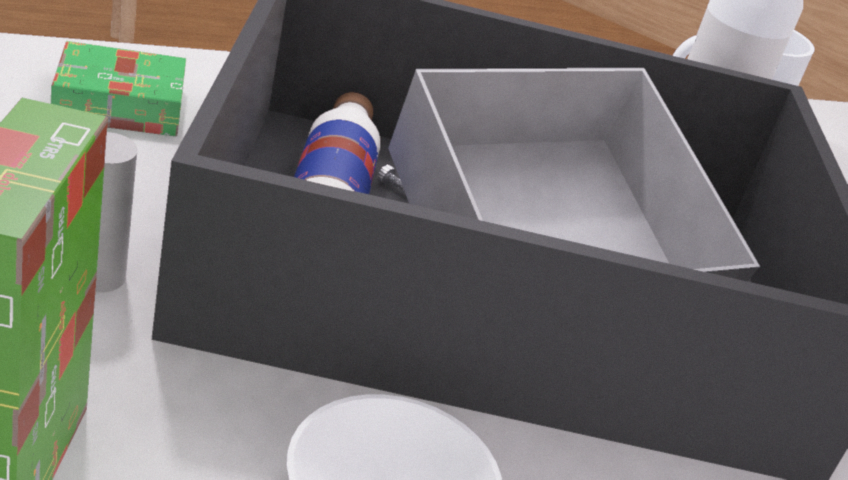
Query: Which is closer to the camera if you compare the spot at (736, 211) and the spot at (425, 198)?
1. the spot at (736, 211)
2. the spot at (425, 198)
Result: 2. the spot at (425, 198)
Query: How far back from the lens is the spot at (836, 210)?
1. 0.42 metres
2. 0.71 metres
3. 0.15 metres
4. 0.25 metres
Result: 2. 0.71 metres
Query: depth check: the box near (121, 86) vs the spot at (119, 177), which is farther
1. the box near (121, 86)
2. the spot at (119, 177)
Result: 1. the box near (121, 86)
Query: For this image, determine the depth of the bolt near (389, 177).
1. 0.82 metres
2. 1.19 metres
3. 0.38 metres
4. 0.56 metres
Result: 1. 0.82 metres
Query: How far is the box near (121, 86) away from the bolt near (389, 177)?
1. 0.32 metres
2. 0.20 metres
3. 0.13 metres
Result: 2. 0.20 metres
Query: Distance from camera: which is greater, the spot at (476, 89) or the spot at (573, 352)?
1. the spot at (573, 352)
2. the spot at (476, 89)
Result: 2. the spot at (476, 89)
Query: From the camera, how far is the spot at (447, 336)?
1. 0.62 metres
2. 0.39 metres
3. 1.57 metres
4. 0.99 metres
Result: 1. 0.62 metres
